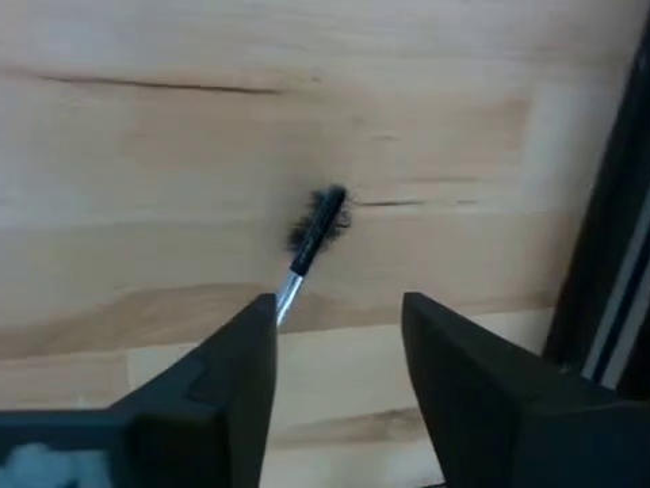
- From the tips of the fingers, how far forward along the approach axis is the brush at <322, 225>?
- 43 millimetres
